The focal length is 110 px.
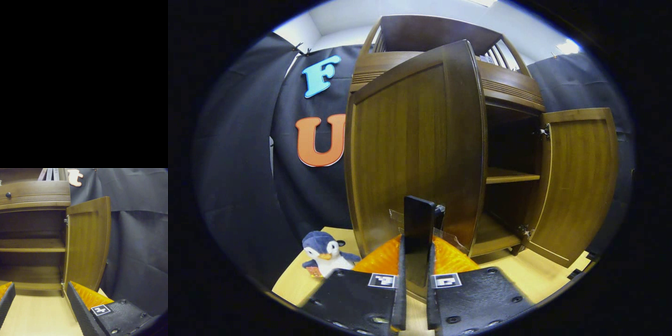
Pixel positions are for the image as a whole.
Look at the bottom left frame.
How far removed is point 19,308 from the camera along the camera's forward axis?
0.438 meters

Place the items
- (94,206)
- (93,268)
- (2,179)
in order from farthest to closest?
(2,179) → (93,268) → (94,206)

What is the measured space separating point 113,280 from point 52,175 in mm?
1235

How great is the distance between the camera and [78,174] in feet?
2.909

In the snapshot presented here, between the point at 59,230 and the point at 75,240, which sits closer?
the point at 75,240

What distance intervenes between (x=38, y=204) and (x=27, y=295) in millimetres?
644

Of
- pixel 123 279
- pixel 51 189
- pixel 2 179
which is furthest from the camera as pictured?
pixel 123 279

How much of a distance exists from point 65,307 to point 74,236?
1.577ft

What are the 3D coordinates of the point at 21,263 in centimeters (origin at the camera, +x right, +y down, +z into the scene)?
(-55.6, 13.2, 79.6)

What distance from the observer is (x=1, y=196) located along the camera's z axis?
288 millimetres

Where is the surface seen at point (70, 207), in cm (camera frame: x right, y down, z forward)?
(-4.2, -20.7, 39.1)

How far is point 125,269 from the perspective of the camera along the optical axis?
919 millimetres

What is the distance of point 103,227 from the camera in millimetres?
224

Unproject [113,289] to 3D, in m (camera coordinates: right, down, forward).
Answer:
(0.372, 0.464, 1.066)

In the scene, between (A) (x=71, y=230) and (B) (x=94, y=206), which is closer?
(B) (x=94, y=206)

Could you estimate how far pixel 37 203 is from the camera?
369mm

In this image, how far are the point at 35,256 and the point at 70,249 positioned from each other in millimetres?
503

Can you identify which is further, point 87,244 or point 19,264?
point 19,264

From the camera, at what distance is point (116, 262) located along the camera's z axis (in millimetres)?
1066

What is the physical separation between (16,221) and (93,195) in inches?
36.29

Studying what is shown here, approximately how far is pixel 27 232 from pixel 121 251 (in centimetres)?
88.8

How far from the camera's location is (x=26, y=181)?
22.43 inches

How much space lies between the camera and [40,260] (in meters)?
0.857
